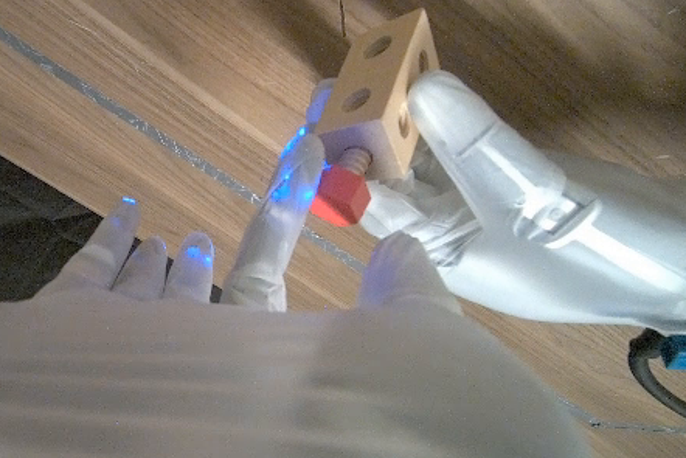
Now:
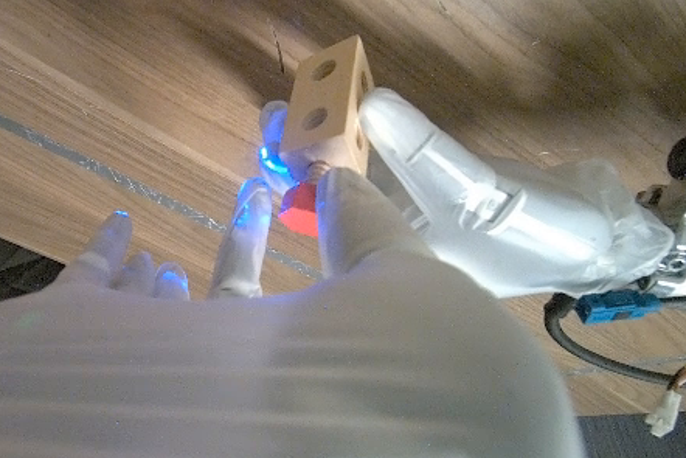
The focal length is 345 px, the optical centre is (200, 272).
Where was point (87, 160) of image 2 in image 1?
[137, 119]
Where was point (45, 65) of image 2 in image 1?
[102, 17]
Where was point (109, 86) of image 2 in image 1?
[161, 42]
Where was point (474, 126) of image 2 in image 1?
[571, 114]
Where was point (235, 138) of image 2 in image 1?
[285, 108]
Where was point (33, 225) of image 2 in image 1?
[85, 180]
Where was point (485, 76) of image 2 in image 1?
[595, 52]
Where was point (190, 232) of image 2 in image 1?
[231, 204]
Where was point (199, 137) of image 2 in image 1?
[247, 103]
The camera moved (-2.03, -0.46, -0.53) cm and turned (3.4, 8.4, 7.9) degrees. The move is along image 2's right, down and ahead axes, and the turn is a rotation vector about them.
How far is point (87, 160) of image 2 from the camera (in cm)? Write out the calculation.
Same point in image 1: (137, 119)
Lens distortion: small, but non-square pixels can throw off triangulation
Depth ≈ 36.9 cm
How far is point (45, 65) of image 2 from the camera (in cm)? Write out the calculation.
Same point in image 1: (102, 17)
Lens distortion: small, but non-square pixels can throw off triangulation
Depth ≈ 28.8 cm
